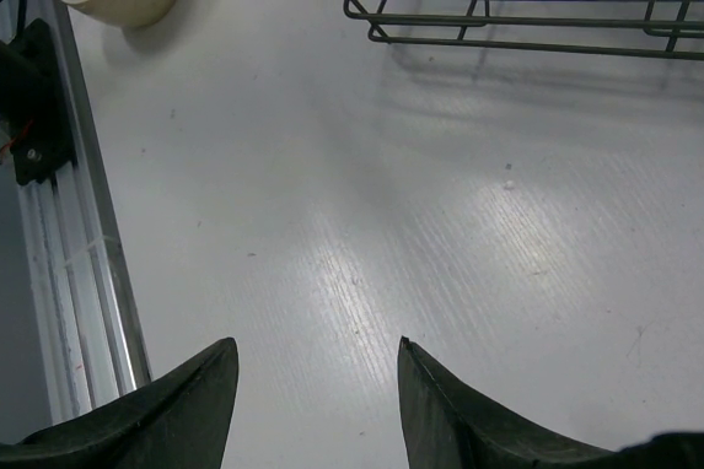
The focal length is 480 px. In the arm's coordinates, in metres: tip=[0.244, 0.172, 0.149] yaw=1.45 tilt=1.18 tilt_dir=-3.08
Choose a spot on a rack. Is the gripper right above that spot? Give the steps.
Rack: pixel (676, 30)
Where the gripper would land: (426, 385)
Error right in the image ~ 0.142 m
Error up in the image ~ 0.171 m
Image right, in the arm's axes = (cos(yaw), sin(yaw)) = (cos(1.45), sin(1.45)) = (0.121, 0.993)
Image up, in the arm's axes = (-sin(yaw), cos(yaw)) = (-0.993, 0.121)
Move = error right * image right + error up * image up = 0.142 * (0.121, 0.993) + 0.171 * (-0.993, 0.121) = (-0.153, 0.162) m
Goal = tip + move = (0.244, 0.172) + (-0.153, 0.162) = (0.091, 0.334) m
Length of the move = sqrt((-0.153)**2 + 0.162**2) = 0.223 m
Lined up (within 0.02 m)? 0.223 >= 0.02, so no
